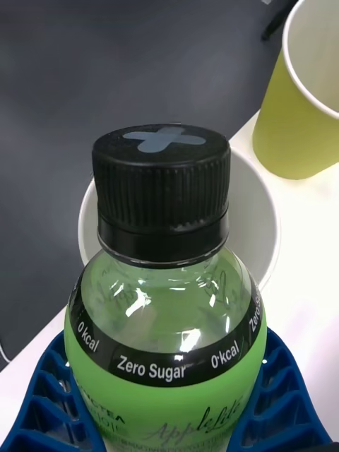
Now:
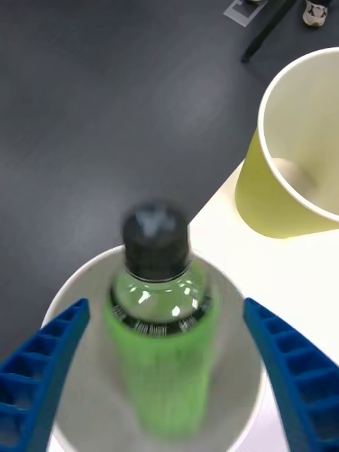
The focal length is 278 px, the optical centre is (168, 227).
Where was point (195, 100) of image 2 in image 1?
[213, 76]
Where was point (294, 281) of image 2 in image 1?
[304, 220]
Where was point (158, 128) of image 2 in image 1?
[176, 103]
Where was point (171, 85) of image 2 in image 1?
[191, 60]
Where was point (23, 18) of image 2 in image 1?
out of view
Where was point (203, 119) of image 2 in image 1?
[221, 94]
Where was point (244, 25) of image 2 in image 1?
[266, 3]
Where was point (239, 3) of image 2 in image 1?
out of view
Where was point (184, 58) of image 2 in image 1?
[204, 35]
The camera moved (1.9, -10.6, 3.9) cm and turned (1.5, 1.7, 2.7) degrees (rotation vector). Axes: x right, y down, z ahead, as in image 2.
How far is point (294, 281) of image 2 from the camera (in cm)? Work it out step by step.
Same point in image 1: (304, 220)
Lens distortion: small
Without the rotation = (304, 220) rotated by (-1.5, -1.7, -2.7) degrees = (294, 221)
Parallax in y = 221 - 281 = -60 px
Pixels from centre = 221 - 227 = -6 px
Depth = (focal length × move down - pixels from centre × move ahead) / parallax = (278 × (-10.6) - (-6) × 3.9) / (-60) = (-2946.8 - (-23.4)) / (-60) = -2923.4 / (-60) = 48.7 cm
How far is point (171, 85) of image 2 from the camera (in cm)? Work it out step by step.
Same point in image 1: (191, 60)
Lens distortion: small
Without the rotation = (191, 60) rotated by (-1.5, -1.7, -2.7) degrees = (175, 69)
Parallax in y = 69 - 85 = -16 px
Pixels from centre = 69 - 227 = -158 px
Depth = (focal length × move down - pixels from centre × move ahead) / parallax = (278 × (-10.6) - (-158) × 3.9) / (-16) = (-2946.8 - (-616.2)) / (-16) = -2330.6 / (-16) = 145.7 cm
